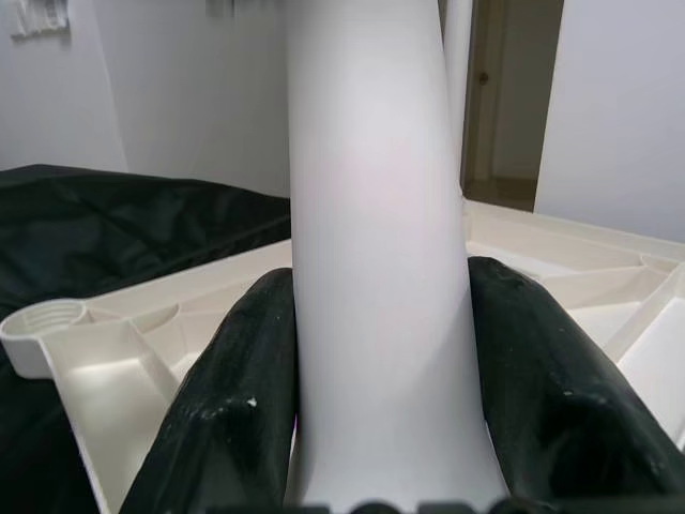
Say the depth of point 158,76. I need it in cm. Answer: 87.5
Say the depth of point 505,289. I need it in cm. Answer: 7.3
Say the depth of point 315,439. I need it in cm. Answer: 7.5
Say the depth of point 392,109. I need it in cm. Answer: 7.7
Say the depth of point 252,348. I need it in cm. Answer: 6.5
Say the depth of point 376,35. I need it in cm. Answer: 7.7
